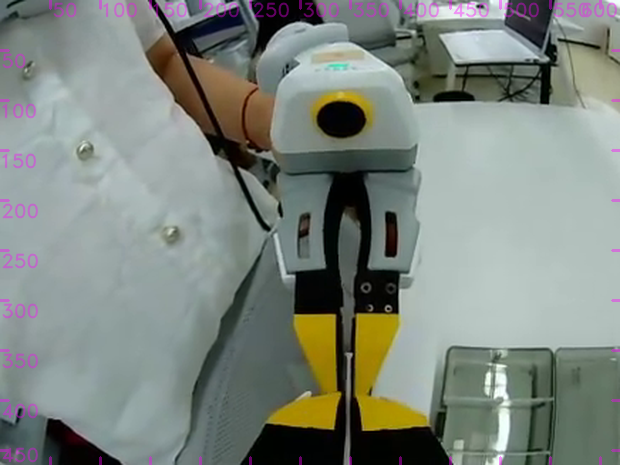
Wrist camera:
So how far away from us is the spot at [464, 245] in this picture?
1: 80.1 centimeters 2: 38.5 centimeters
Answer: 2
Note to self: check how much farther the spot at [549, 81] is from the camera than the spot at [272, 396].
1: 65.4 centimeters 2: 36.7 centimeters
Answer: 2
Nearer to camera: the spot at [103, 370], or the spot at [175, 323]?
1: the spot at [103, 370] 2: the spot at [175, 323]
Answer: 1
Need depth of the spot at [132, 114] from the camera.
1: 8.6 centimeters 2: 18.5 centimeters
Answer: 2
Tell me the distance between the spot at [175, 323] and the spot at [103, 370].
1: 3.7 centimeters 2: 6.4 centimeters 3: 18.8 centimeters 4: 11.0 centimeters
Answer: 2
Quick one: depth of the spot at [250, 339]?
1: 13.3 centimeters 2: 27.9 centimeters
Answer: 2
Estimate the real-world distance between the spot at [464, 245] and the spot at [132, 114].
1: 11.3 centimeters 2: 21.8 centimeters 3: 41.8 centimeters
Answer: 3
